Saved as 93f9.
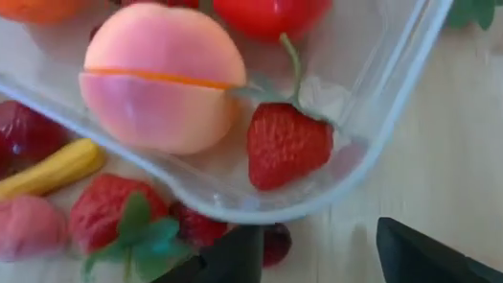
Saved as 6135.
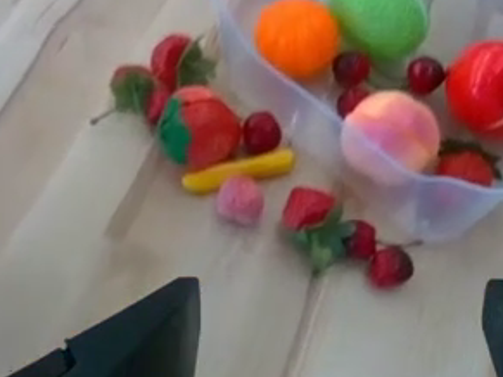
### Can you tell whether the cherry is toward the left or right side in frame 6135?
right

